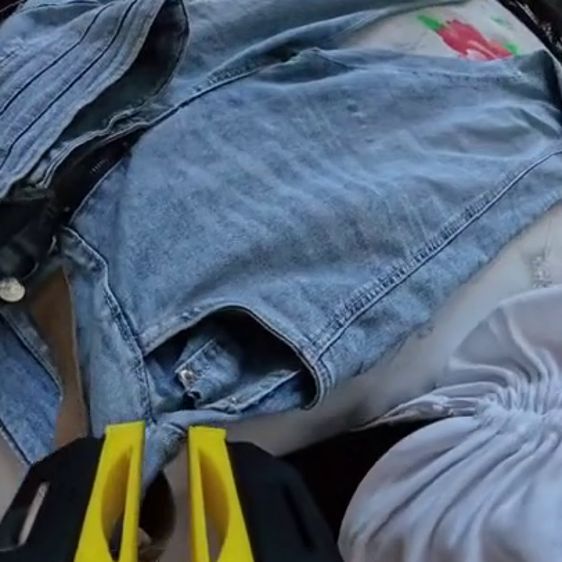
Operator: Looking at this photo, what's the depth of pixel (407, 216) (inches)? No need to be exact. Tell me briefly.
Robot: The depth of pixel (407, 216) is 12 inches.
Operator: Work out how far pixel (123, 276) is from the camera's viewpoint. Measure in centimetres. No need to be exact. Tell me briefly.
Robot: The distance between the lens and pixel (123, 276) is 20 centimetres.
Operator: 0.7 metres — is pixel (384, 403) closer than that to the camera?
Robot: Yes.
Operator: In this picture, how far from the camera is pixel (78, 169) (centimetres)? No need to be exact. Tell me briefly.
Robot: The distance between the lens and pixel (78, 169) is 23 centimetres.
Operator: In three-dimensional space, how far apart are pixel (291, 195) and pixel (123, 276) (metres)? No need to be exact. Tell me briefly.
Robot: The distance from pixel (291, 195) to pixel (123, 276) is 0.12 metres.
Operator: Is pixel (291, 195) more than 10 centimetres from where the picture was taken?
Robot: Yes.
